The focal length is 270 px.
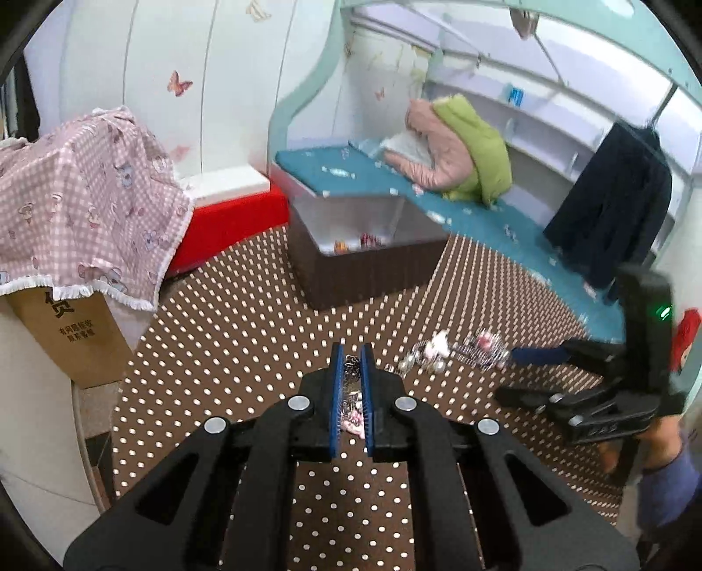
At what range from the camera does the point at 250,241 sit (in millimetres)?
305

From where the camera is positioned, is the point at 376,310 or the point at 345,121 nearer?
the point at 376,310

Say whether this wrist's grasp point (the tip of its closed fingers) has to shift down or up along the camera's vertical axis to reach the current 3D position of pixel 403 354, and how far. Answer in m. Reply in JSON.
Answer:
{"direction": "down", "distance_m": 0.028}

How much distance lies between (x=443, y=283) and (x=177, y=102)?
1.341m

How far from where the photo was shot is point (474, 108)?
137.8cm

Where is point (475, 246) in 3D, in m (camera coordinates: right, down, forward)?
(0.201, -0.060, 0.399)

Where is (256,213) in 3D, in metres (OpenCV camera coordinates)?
(-0.436, -0.322, 1.169)

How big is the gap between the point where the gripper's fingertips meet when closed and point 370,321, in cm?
12.3

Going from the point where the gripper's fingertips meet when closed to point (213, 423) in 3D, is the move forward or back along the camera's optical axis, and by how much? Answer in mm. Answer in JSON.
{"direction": "back", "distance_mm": 68}

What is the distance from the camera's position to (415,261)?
0.260 m

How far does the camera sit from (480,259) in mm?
371

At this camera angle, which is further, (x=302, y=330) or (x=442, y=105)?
(x=442, y=105)

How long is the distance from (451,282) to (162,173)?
1.112 metres

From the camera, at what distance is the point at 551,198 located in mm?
1242

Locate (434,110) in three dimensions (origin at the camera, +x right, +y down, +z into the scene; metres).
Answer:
(0.437, -0.901, 1.154)

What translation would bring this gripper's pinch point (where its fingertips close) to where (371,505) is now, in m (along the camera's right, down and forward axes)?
(0.014, 0.110, 0.001)

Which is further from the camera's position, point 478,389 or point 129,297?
point 129,297

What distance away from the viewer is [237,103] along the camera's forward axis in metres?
1.036

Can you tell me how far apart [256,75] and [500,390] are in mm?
1493

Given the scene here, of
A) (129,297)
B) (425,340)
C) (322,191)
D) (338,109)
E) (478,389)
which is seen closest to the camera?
(478,389)

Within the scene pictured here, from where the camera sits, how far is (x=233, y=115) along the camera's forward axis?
1.067 m

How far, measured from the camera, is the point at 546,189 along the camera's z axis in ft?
4.112

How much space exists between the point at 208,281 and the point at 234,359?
96 millimetres

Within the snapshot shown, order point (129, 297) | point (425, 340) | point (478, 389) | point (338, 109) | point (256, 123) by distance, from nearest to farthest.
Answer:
point (478, 389), point (425, 340), point (129, 297), point (256, 123), point (338, 109)

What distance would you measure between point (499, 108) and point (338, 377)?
6.170 ft

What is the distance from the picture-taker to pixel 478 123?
3.753 ft

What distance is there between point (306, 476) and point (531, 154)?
1.741m
